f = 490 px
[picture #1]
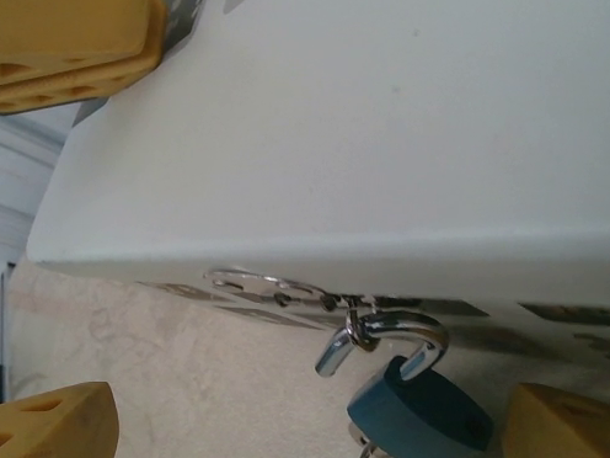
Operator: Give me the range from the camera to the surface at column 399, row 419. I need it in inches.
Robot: 3.8
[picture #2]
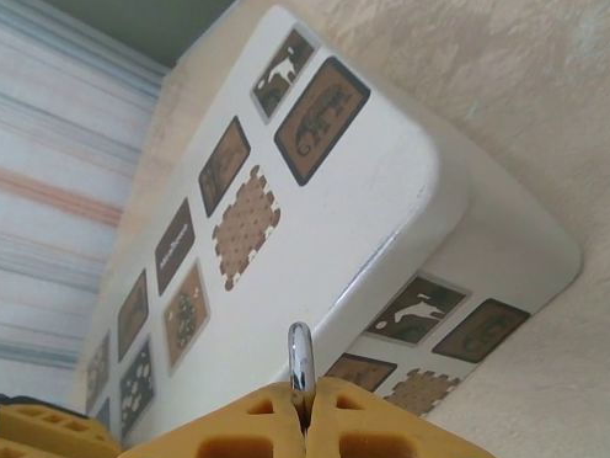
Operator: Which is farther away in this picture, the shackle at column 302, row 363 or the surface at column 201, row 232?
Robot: surface at column 201, row 232
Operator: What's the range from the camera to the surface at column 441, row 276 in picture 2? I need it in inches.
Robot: 5.6
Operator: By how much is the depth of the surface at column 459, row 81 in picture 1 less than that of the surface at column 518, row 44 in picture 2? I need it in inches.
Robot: 6.7
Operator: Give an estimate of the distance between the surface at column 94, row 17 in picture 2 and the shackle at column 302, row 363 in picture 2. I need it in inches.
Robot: 32.6
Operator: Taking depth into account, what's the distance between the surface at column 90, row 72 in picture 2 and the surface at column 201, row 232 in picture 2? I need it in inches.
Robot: 26.0
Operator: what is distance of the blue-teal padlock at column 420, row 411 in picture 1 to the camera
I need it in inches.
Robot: 3.7
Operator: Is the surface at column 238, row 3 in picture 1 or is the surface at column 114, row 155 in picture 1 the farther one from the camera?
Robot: surface at column 114, row 155 in picture 1
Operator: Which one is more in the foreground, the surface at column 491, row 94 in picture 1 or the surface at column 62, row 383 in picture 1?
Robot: surface at column 491, row 94 in picture 1
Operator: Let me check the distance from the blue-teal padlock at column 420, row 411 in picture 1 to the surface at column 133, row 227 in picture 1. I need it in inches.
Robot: 2.6
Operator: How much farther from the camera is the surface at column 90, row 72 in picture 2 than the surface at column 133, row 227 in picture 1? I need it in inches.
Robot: 26.2
